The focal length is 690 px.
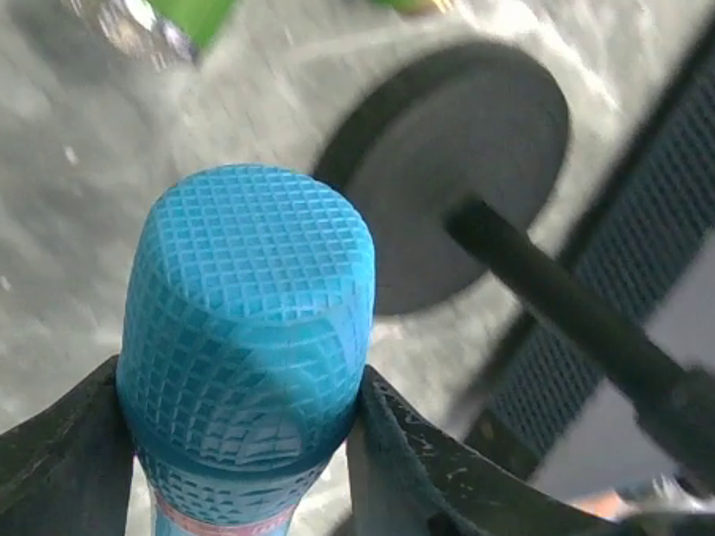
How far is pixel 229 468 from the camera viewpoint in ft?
0.359

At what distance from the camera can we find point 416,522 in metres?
0.076

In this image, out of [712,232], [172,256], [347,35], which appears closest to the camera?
[172,256]

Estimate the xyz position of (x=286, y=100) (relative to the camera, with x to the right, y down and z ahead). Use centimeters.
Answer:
(-2.2, -4.9, 20.4)

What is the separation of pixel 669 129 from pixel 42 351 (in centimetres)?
25.6

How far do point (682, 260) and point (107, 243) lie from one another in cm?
22.2

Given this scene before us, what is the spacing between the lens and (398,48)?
0.215m

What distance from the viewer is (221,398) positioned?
3.90 inches

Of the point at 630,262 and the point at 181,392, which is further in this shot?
the point at 630,262

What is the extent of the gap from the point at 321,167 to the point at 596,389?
0.171 m

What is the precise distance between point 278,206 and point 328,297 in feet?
0.063

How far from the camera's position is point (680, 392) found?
0.184m

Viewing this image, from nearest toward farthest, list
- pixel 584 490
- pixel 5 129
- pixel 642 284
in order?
pixel 5 129 → pixel 642 284 → pixel 584 490

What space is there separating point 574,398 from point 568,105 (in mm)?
136

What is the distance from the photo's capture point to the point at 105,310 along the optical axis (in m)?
0.214

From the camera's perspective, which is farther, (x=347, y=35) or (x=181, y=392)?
(x=347, y=35)

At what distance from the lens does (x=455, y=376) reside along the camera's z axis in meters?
0.367

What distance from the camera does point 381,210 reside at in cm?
23.0

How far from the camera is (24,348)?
0.205 m

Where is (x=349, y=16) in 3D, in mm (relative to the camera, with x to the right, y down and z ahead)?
(-3, -72, 199)

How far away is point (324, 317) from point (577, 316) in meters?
0.132

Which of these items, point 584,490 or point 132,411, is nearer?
point 132,411

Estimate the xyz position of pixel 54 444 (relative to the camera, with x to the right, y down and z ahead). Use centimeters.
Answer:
(-4.2, 2.4, 8.9)
